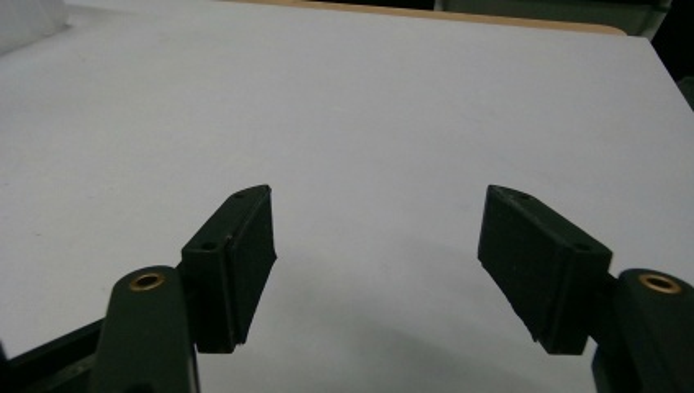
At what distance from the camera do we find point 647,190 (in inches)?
6.65

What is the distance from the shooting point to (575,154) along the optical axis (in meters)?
0.190

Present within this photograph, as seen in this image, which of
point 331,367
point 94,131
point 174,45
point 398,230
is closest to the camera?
point 331,367

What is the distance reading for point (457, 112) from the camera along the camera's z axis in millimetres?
223

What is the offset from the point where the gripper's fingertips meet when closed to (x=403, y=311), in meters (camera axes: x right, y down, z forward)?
(0.012, 0.035, 0.016)

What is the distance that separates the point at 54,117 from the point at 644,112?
0.375m

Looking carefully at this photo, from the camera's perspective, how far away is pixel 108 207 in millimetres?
171

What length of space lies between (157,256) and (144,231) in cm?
1.8

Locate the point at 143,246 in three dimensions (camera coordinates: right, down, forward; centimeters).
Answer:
(-8.8, 2.2, 15.3)

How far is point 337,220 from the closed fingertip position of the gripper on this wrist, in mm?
50

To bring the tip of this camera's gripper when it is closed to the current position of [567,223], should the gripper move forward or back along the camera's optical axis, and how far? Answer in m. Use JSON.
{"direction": "back", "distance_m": 0.037}

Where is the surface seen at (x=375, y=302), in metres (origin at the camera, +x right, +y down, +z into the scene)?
(0.011, 0.039, 0.131)

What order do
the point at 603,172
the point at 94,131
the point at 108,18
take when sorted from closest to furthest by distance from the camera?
1. the point at 603,172
2. the point at 94,131
3. the point at 108,18

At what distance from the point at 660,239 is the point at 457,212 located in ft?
0.272

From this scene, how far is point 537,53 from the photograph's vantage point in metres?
0.283

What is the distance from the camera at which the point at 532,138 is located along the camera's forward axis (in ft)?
0.660

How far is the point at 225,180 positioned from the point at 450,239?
0.374 ft

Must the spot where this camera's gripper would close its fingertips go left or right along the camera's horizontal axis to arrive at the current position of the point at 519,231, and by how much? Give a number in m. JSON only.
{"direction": "right", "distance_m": 0.031}

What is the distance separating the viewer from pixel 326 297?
0.437 feet

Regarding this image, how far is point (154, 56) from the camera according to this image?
0.298 metres

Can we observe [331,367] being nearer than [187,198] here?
Yes

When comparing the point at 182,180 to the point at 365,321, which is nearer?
the point at 365,321

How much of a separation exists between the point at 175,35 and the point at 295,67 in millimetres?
146

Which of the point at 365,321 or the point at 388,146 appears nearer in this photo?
the point at 365,321

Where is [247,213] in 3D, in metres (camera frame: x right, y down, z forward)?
(-0.022, 0.004, 0.081)

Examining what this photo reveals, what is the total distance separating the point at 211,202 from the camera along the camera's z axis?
0.563 feet

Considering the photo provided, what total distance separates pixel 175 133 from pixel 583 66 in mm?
292
